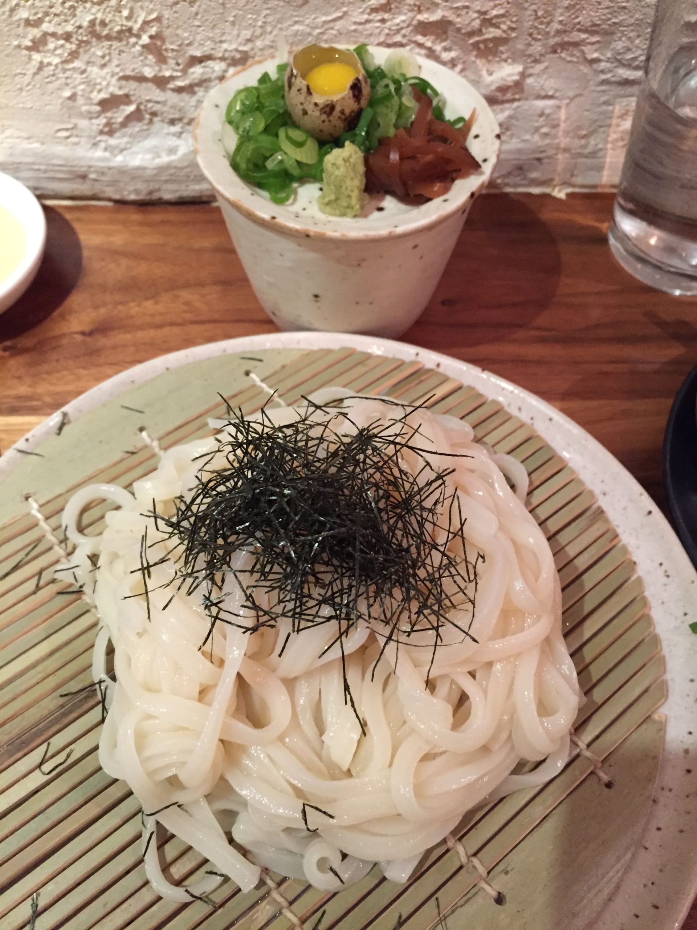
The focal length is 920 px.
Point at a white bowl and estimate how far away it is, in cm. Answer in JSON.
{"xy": [344, 249], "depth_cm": 30.1}
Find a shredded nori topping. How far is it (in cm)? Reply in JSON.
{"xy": [325, 529], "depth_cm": 24.2}
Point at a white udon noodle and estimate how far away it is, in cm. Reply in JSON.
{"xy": [297, 705], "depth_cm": 24.6}
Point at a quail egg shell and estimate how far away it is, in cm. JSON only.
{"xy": [325, 90], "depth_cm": 30.8}
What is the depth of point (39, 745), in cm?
24.8
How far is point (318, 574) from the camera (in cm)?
24.5
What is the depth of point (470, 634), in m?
0.24
